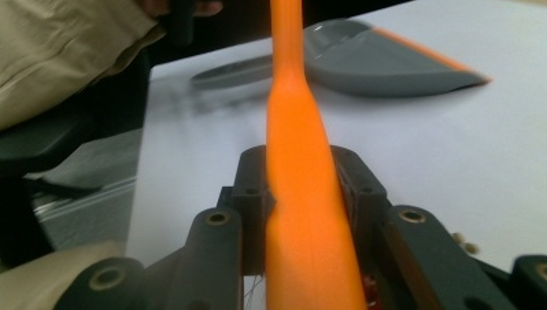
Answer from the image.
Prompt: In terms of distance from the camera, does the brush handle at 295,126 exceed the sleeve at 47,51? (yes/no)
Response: no

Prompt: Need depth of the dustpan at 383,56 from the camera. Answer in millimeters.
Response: 326

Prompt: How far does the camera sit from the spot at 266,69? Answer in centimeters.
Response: 27.7

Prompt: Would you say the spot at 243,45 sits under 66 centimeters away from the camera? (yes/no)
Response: yes

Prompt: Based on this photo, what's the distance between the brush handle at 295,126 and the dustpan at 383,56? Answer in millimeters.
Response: 278

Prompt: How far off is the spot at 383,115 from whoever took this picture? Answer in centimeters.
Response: 24.7

